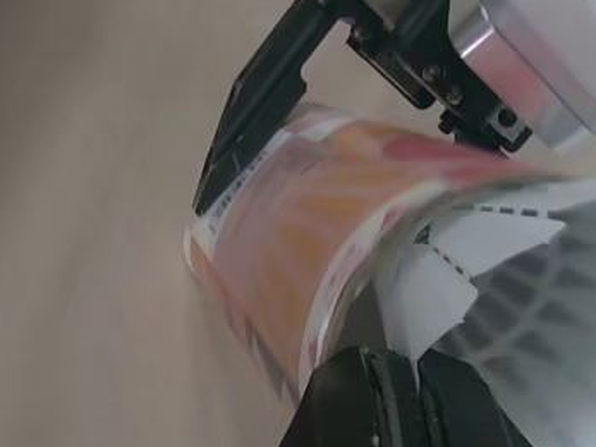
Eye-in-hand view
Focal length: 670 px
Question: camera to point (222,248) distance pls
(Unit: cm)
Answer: 19

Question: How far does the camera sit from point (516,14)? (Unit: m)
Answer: 0.14

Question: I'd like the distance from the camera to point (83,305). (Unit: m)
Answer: 0.21

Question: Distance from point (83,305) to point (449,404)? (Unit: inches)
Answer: 6

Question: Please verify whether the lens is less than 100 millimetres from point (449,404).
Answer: Yes.

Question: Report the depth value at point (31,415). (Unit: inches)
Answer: 8

